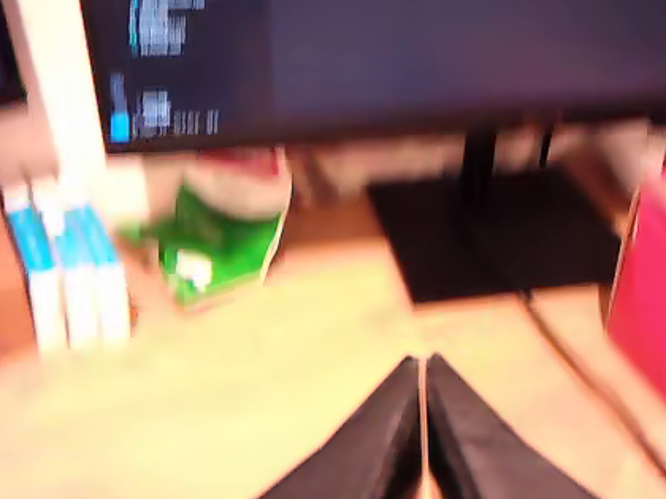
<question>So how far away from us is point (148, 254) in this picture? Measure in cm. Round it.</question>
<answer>around 53 centimeters</answer>
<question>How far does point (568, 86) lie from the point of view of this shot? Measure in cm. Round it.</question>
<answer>around 45 centimeters</answer>
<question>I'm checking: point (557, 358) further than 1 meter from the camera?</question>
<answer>no</answer>
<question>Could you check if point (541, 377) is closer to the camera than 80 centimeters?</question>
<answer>yes</answer>
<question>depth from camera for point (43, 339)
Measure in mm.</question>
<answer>around 460 millimeters</answer>
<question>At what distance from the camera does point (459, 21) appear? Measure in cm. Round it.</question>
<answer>around 42 centimeters</answer>
